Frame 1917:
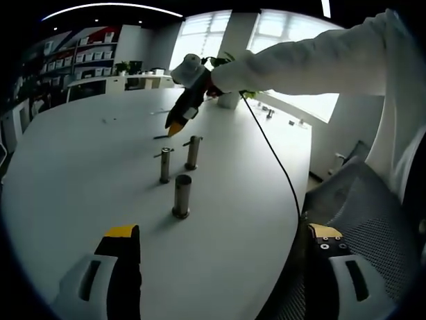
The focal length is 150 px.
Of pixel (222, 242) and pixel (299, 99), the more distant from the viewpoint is pixel (299, 99).
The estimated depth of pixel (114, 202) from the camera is 0.180 m.
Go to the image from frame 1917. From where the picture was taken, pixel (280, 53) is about 0.197 m away.
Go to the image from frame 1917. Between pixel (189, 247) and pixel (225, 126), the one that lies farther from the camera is pixel (225, 126).
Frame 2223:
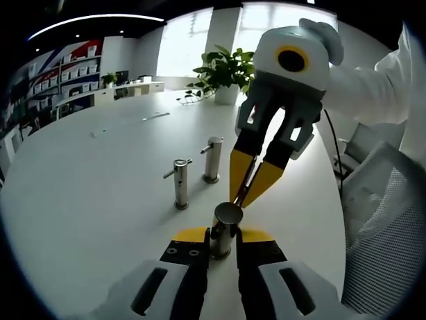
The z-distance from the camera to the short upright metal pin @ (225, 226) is 0.092 m.
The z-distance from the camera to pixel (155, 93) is 1.019 m.
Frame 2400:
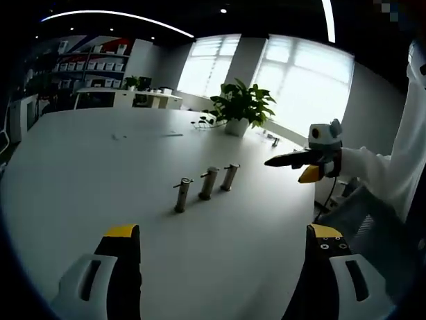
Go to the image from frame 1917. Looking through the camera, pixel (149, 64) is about 4.141 m away.
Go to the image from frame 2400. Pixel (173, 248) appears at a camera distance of 0.170 m.
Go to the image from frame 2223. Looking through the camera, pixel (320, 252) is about 0.118 m away.
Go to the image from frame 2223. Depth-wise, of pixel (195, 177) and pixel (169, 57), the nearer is pixel (195, 177).
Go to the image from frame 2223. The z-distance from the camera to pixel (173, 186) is 0.202 m.
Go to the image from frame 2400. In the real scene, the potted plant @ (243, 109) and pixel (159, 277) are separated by 0.853 m, point to point.
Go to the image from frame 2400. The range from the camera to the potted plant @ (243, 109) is 0.817 m.
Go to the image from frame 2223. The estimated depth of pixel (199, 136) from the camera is 0.361 m.
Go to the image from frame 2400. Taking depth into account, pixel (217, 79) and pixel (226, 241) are 3.579 m apart.
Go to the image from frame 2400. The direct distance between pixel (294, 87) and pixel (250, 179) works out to 2.495 m.
